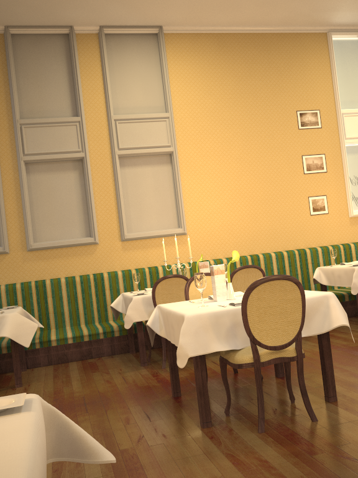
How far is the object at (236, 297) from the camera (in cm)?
450.6
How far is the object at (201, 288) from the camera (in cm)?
397.3
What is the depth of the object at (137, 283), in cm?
676.3
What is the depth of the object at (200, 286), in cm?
446.4
